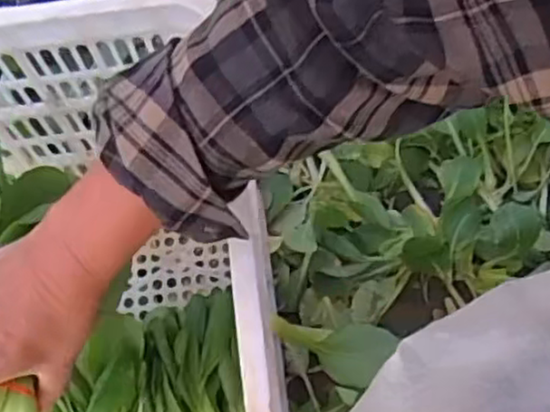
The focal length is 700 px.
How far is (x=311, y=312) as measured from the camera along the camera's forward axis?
2.538 ft

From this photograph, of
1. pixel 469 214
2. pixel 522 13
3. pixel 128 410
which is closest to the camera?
pixel 522 13

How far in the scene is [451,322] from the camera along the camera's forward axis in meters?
0.45

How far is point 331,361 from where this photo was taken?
0.74 metres

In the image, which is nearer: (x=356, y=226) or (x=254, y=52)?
(x=254, y=52)

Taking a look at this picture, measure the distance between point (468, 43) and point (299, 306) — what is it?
0.52 metres

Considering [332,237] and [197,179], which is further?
[332,237]

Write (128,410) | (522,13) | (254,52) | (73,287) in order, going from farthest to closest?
1. (128,410)
2. (73,287)
3. (254,52)
4. (522,13)

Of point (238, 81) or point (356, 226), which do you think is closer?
point (238, 81)

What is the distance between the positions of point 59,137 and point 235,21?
392 mm

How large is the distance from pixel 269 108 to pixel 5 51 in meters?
0.32

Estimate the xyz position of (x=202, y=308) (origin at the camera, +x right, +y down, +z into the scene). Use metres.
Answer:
(-0.074, 0.104, 0.714)

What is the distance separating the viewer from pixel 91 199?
0.41 metres

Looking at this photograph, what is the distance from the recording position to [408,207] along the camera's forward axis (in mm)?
819

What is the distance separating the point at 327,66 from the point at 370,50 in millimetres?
33

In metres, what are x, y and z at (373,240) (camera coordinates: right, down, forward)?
(0.115, 0.040, 0.813)

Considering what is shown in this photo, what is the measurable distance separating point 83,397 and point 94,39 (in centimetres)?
31.0

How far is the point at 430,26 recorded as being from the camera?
294mm

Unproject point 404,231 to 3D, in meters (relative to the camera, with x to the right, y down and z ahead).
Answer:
(0.147, 0.029, 0.795)

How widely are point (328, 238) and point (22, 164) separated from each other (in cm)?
33.8

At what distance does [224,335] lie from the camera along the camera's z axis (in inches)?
27.41

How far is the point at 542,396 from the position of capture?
0.41 metres

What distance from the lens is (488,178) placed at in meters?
0.80
